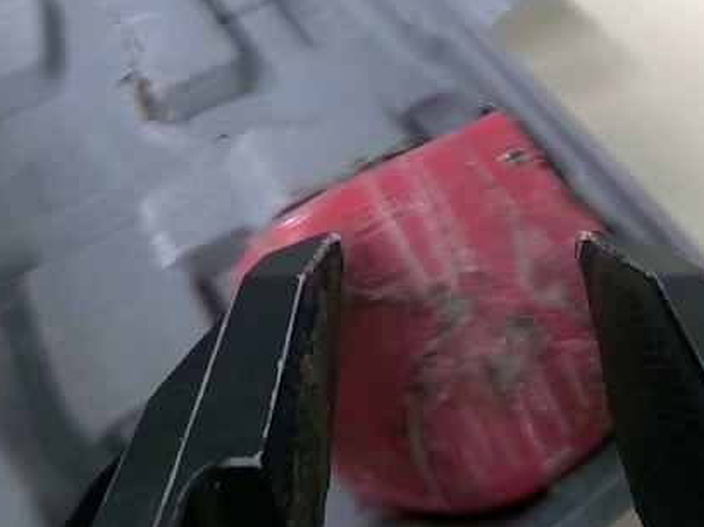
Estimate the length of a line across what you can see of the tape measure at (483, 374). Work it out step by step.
Real size ≈ 5.8 cm
Opposite edges: (370, 169), (545, 486)
Apparent size = sqrt((545 - 370)^2 + (486 - 169)^2) = 362 px
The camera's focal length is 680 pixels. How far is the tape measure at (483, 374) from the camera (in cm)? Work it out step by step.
Depth = focal length * real size / apparent size = 680 * 5.8 / 362 = 10.9 cm
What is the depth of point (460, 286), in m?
0.104
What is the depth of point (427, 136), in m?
0.140
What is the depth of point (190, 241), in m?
0.121
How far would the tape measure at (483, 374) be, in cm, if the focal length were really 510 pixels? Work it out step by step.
Depth = focal length * real size / apparent size = 510 * 5.8 / 362 = 8.2 cm
